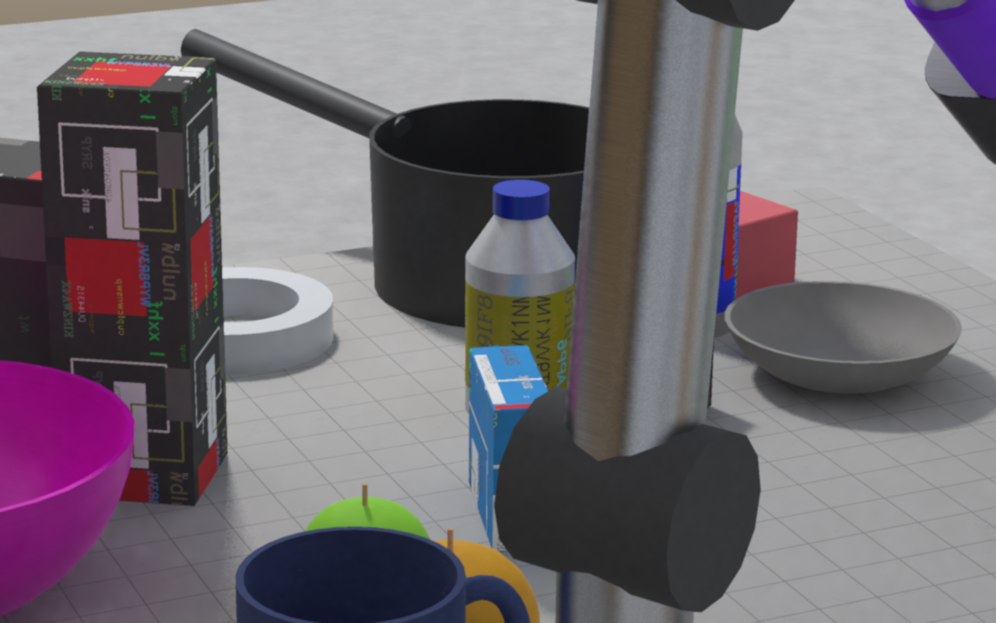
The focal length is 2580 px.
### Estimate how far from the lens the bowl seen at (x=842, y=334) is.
1.50 m

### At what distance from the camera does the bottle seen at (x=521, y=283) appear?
1.36 m

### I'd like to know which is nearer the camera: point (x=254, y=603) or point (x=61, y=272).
Point (x=254, y=603)

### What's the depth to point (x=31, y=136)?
4.86 m

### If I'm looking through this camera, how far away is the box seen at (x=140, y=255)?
1.24 m

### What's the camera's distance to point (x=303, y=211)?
4.45 m

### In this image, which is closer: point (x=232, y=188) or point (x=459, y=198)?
Point (x=459, y=198)

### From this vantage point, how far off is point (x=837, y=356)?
1.48 m

